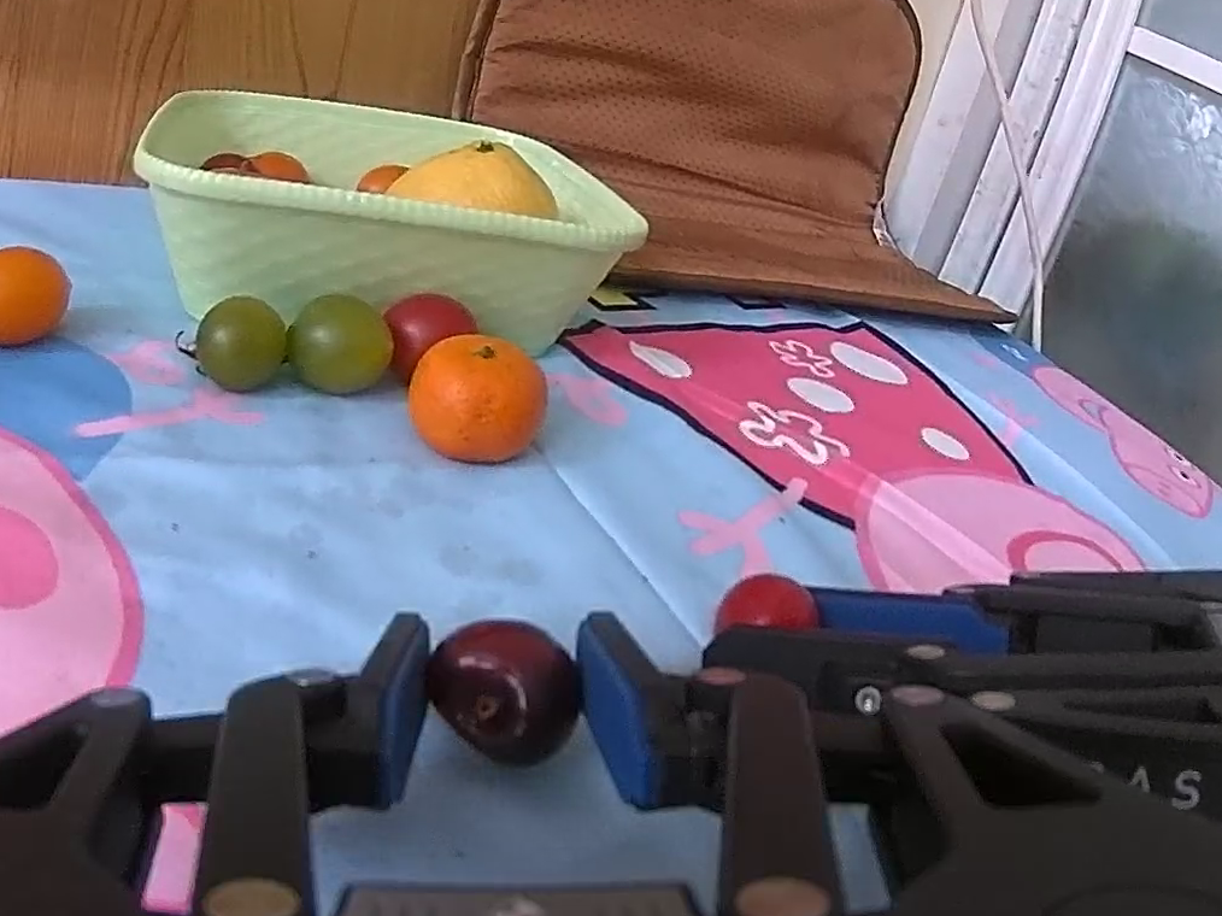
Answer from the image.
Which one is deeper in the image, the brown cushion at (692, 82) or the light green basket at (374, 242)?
The brown cushion

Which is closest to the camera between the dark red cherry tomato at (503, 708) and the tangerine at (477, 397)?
The dark red cherry tomato

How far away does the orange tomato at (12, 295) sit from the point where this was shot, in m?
0.232 m

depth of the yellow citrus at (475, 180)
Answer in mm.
301 mm

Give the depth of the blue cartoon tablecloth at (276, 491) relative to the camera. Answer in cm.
21.9 cm

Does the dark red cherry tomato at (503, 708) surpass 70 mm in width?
No

